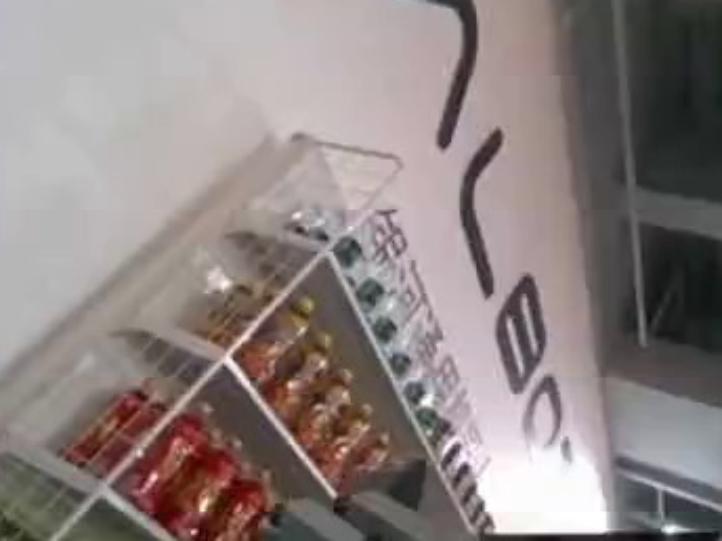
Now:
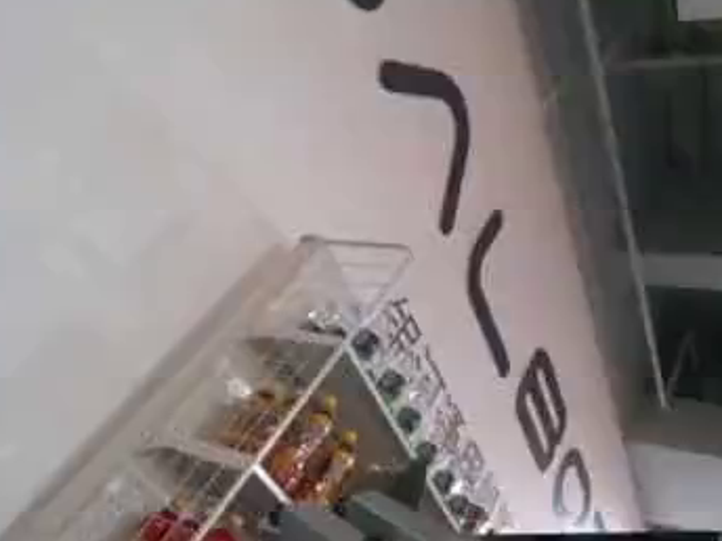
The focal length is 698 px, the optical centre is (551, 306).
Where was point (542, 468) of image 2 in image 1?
[515, 390]
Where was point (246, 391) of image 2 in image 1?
[225, 283]
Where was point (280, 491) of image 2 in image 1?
[250, 386]
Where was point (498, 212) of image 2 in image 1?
[498, 131]
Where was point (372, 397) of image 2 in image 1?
[350, 304]
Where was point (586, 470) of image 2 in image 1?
[559, 397]
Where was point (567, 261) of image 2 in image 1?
[564, 189]
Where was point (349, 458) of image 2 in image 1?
[321, 361]
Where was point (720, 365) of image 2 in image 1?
[704, 311]
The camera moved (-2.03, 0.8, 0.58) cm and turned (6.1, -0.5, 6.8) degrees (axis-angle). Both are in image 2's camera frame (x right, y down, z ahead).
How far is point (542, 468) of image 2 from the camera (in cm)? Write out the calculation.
Match in image 1: (515, 390)
Lens distortion: small
Corrected for the turn = (515, 390) rotated by (-6.1, 0.5, -6.8) degrees = (535, 470)
Shift in x = 535 - 542 = -7 px, too small to triangulate
Estimated depth ~ 197.7 cm
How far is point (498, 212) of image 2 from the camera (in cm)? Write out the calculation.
Match in image 1: (498, 131)
Lens distortion: small
Corrected for the turn = (498, 131) rotated by (-6.1, 0.5, -6.8) degrees = (490, 215)
Shift in x = 490 - 498 = -8 px, too small to triangulate
Estimated depth ~ 167.5 cm
